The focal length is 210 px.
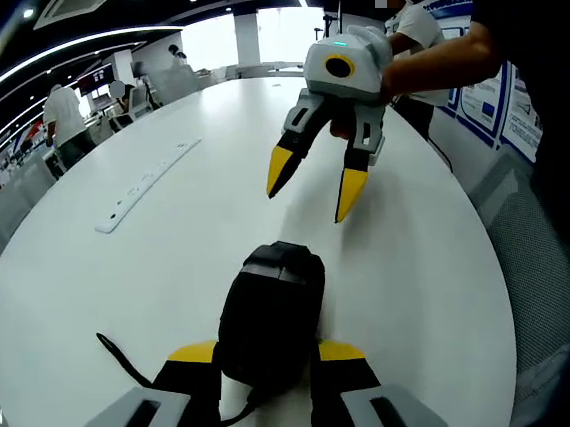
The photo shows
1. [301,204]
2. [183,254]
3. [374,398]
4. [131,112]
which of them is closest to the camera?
[374,398]

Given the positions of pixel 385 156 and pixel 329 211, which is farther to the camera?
pixel 385 156

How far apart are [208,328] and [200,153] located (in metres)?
0.333

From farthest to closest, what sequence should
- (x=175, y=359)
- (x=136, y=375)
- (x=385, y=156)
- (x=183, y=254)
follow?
(x=385, y=156) → (x=183, y=254) → (x=136, y=375) → (x=175, y=359)

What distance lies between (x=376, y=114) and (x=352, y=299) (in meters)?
0.181

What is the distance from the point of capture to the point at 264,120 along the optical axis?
0.514 meters

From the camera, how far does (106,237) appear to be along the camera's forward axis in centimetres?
22.2

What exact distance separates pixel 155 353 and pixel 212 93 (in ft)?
3.981

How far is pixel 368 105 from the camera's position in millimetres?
189

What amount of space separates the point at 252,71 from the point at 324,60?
5441 millimetres

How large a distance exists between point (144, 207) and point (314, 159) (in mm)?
278

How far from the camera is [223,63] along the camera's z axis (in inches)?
175.17

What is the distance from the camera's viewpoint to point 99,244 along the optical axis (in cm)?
21.2

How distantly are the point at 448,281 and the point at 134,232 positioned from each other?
383 millimetres

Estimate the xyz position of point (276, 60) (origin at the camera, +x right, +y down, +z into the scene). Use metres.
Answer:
(-0.151, -3.782, 4.210)

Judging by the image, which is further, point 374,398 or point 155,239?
point 155,239

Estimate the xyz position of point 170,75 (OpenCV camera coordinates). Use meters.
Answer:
(-0.782, -1.015, 1.110)

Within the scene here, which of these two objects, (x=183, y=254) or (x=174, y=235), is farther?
(x=174, y=235)

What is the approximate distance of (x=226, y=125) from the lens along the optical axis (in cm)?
50.0

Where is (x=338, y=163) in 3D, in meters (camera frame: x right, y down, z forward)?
(0.088, -0.083, 0.336)

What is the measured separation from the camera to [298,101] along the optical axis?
0.203 metres

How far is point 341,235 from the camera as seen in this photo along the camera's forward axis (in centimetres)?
22.0

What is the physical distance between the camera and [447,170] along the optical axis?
1.169 ft
